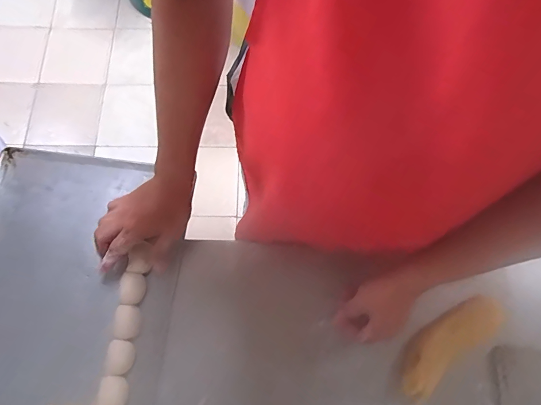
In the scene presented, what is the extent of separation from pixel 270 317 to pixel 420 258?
0.811 feet

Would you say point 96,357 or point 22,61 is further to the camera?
point 22,61

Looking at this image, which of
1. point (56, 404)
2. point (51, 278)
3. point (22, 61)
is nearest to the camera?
point (56, 404)

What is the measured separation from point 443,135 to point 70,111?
1815 millimetres

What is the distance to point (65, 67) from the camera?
68.35 inches

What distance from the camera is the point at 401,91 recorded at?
0.210 meters

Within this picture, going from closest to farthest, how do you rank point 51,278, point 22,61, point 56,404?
point 56,404 → point 51,278 → point 22,61

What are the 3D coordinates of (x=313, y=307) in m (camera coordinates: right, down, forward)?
(0.065, 0.158, 0.558)

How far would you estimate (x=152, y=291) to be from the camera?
0.556m

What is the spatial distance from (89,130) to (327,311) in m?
1.535

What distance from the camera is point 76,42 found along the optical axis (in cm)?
176.3

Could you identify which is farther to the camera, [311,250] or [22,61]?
[22,61]

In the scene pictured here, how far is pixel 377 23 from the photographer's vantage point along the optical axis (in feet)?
0.606

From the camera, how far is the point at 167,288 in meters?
0.563

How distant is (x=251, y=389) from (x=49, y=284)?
34.7 cm

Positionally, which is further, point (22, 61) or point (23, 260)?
point (22, 61)

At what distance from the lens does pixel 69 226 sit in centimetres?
60.2

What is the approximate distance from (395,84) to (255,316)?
1.461 ft

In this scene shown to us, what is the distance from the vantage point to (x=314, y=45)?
0.224 m

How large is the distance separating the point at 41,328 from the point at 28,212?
189mm

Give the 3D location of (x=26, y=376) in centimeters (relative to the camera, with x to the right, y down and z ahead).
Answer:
(-34.2, 24.5, 51.9)

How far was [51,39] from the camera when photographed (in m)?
1.726

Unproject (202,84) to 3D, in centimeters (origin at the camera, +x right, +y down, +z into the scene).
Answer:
(-8.3, -14.4, 44.9)
